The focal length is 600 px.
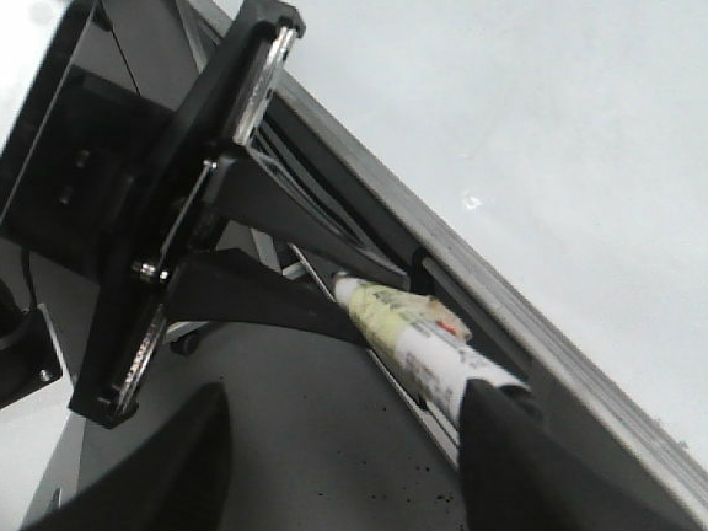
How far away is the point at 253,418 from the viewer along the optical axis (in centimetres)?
131.6

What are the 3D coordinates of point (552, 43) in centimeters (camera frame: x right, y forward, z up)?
(11.3, 34.5, 12.6)

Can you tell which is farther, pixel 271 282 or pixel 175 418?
pixel 271 282

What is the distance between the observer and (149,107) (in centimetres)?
19.1

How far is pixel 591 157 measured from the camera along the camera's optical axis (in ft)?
1.046

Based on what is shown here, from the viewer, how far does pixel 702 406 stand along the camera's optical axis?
0.269 m

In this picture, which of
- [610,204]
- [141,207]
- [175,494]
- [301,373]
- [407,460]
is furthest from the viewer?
[301,373]

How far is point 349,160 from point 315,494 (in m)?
0.929

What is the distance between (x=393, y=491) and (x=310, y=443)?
0.205m

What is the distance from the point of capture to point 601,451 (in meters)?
0.306

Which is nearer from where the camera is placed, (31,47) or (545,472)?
(545,472)

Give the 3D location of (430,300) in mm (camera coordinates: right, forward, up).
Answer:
(22, 171, -10)

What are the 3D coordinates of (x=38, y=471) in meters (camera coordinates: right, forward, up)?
(-0.221, 0.425, -0.144)

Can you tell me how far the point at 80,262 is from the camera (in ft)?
0.628

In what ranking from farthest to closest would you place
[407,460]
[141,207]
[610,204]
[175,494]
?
[407,460] > [610,204] > [141,207] > [175,494]

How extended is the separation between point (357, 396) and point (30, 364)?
3.033ft

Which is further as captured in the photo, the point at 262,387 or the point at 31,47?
the point at 262,387

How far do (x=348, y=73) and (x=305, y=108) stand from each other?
48 millimetres

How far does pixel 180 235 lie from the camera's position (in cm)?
19.2

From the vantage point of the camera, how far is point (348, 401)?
128.5 centimetres

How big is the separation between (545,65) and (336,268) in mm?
218

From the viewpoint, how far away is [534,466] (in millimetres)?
82

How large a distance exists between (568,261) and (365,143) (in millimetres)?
180
